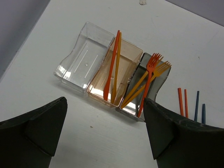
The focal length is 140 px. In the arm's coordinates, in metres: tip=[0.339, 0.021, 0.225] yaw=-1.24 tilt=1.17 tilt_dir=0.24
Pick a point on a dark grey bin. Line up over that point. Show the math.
Dark grey bin: pixel (161, 82)
Going straight down, the gripper lands at: (91, 114)
Offset right in the picture ~ 0.173 m
Offset up in the picture ~ 0.079 m
Picture right, in the arm's axes = (cos(yaw), sin(yaw)) = (cos(-1.24), sin(-1.24)) = (0.325, -0.946)
Picture up, in the arm's axes = (-sin(yaw), cos(yaw)) = (0.946, 0.325)
Move = offset right * picture right + offset up * picture up = 0.173 * (0.325, -0.946) + 0.079 * (0.946, 0.325) = (0.131, -0.138) m
Target = tip + move = (0.339, 0.021) + (0.131, -0.138) = (0.470, -0.117) m
Distance to move = sqrt(0.131**2 + (-0.138)**2) = 0.190 m
Lined up before moving (within 0.02 m)? 0.190 >= 0.02, so no
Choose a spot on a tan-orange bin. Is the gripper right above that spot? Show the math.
Tan-orange bin: pixel (122, 63)
Going straight down, the gripper lands at: (91, 114)
Offset right in the picture ~ 0.085 m
Offset up in the picture ~ 0.148 m
Picture right, in the arm's axes = (cos(yaw), sin(yaw)) = (cos(-1.24), sin(-1.24)) = (0.325, -0.946)
Picture up, in the arm's axes = (-sin(yaw), cos(yaw)) = (0.946, 0.325)
Move = offset right * picture right + offset up * picture up = 0.085 * (0.325, -0.946) + 0.148 * (0.946, 0.325) = (0.168, -0.032) m
Target = tip + move = (0.339, 0.021) + (0.168, -0.032) = (0.507, -0.011) m
Distance to move = sqrt(0.168**2 + (-0.032)**2) = 0.171 m
Lined up (within 0.02 m)? 0.171 >= 0.02, so no
